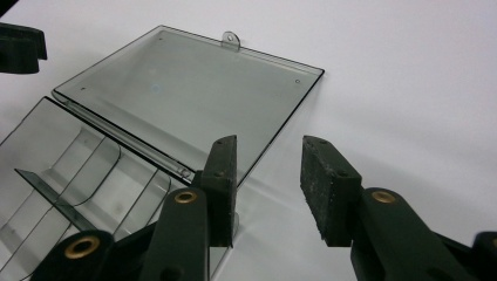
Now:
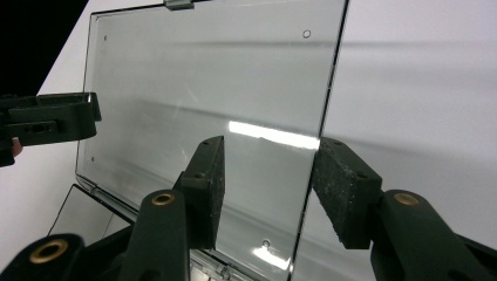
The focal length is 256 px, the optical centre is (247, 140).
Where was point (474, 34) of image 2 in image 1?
[406, 48]
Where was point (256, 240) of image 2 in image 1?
hidden
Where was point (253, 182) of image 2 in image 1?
[218, 127]
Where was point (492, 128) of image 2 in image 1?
[402, 112]
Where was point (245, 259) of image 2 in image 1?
hidden
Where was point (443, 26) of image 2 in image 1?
[388, 37]
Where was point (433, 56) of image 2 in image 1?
[377, 57]
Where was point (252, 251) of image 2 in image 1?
hidden
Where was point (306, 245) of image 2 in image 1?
[252, 179]
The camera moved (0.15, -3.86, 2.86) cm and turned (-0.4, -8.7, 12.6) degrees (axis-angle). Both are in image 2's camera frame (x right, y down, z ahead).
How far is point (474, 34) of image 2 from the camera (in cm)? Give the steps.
Match in image 1: (406, 48)
Lens distortion: small
Corrected for the turn = (406, 48) rotated by (0.4, 8.7, -12.6) degrees = (438, -5)
Disparity in y = -5 - 34 = -39 px
Pixels from centre = -5 - 140 = -145 px
Depth = (focal length * move down - pixels from centre * move ahead) / disparity = (256 * (-3.86) - (-145) * 2.86) / (-39) = (-988.16 - (-414.7)) / (-39) = -573.46 / (-39) = 14.7 cm
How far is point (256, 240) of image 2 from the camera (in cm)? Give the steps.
Match in image 1: hidden, so can't triangulate
Depth ~ 16.2 cm
